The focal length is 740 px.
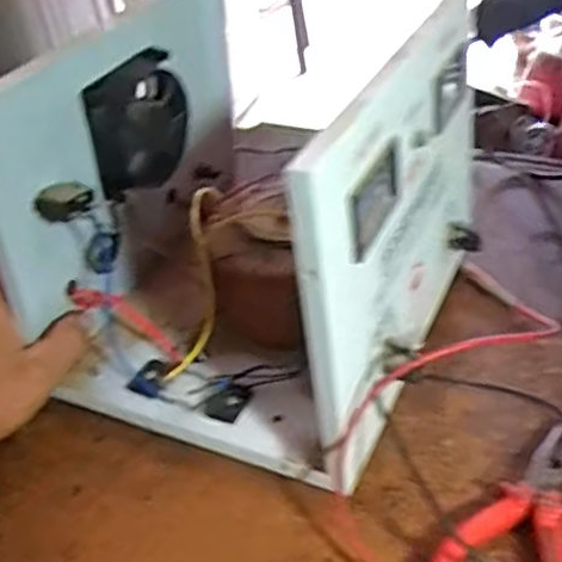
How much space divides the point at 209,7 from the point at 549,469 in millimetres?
399

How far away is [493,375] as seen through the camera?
496 mm

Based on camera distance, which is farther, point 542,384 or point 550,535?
point 542,384

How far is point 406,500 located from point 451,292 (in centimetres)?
17.8

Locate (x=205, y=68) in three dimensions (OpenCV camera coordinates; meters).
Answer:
(-0.058, -0.163, 0.567)

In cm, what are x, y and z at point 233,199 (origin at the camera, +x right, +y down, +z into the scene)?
(-3.5, -6.0, 54.1)

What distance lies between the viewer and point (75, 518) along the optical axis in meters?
0.436

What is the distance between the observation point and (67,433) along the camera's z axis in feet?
1.597

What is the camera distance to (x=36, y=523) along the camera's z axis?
1.416ft

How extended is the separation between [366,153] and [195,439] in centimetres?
21.8

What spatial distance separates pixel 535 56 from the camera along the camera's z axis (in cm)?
239.6

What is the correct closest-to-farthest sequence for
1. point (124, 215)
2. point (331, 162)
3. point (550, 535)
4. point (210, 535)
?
point (331, 162) < point (550, 535) < point (210, 535) < point (124, 215)

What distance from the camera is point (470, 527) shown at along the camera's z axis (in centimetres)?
38.8

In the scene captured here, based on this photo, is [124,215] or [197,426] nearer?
[197,426]

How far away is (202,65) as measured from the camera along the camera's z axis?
55.6 centimetres

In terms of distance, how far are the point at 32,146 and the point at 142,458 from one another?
200 millimetres

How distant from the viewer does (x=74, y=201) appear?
441 mm

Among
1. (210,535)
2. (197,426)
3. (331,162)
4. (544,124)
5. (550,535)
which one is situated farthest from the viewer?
(544,124)

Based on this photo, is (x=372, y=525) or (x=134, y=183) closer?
(x=372, y=525)

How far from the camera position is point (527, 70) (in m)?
2.411

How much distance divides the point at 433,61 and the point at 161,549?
314mm

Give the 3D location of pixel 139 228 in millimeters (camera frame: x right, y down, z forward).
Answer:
(-105, -39, 550)

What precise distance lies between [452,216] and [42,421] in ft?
1.024
